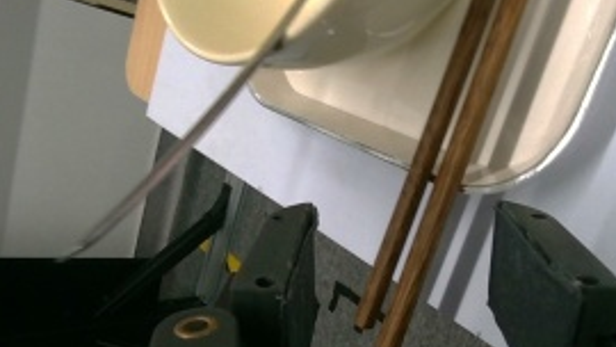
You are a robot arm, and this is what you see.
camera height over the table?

5.9 inches

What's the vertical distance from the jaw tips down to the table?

2.2 inches

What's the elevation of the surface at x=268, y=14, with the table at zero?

1.3 inches

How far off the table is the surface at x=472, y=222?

0.0 inches

